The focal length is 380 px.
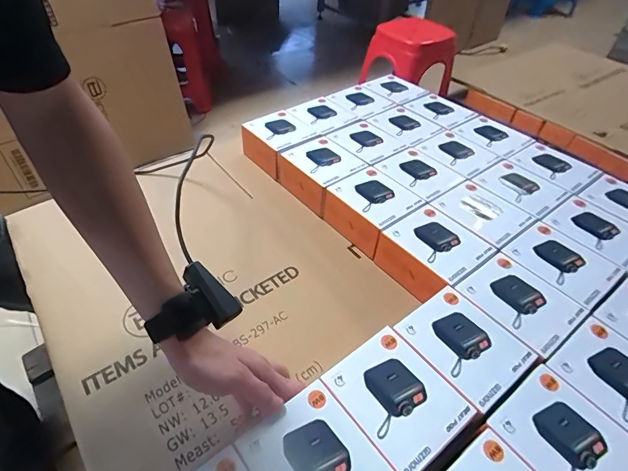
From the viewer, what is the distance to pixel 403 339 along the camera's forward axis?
41.3cm

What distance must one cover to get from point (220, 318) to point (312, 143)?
1.245 ft

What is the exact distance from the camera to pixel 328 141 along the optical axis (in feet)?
2.165

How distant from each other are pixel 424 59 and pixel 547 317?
133.5cm

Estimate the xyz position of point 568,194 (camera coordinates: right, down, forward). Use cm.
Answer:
(37.5, -6.1, 60.0)

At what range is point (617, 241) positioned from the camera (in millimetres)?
546

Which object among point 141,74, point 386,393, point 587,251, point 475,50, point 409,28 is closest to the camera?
point 386,393

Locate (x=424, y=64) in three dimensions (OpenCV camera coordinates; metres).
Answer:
(0.427, -0.668, 1.537)

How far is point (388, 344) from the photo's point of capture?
40.8cm

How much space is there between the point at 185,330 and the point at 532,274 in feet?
1.352

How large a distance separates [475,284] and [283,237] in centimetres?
26.9

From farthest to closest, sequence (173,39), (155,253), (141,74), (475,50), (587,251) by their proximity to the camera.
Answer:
(475,50) → (173,39) → (141,74) → (587,251) → (155,253)

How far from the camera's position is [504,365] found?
0.402m

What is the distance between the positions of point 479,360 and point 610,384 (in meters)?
0.125

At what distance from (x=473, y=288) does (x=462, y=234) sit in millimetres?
93

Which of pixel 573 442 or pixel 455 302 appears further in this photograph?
pixel 455 302

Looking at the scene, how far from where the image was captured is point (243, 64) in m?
2.259

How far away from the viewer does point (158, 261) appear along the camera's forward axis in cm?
32.9

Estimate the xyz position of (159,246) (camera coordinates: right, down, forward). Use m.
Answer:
(-0.141, 0.010, 0.338)

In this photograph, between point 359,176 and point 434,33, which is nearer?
point 359,176

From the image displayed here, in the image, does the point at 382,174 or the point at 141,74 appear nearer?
the point at 382,174

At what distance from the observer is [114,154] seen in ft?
1.041

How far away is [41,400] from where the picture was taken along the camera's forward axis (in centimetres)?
73.7
